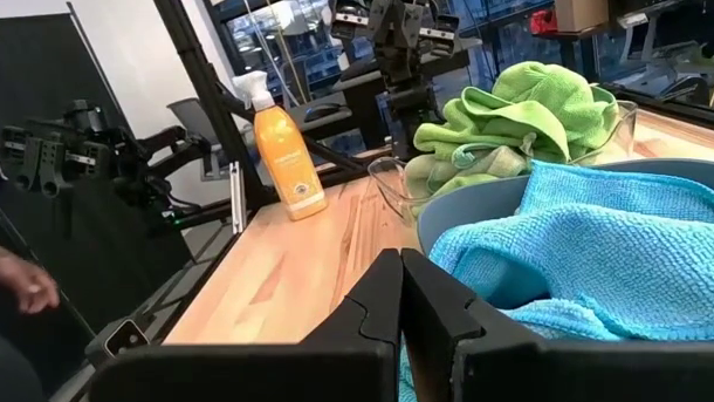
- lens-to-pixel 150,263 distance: 2.64 metres.
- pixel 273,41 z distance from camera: 3.66 metres.
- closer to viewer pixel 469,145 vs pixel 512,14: Pixel 469,145.
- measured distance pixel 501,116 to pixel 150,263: 2.80 metres.
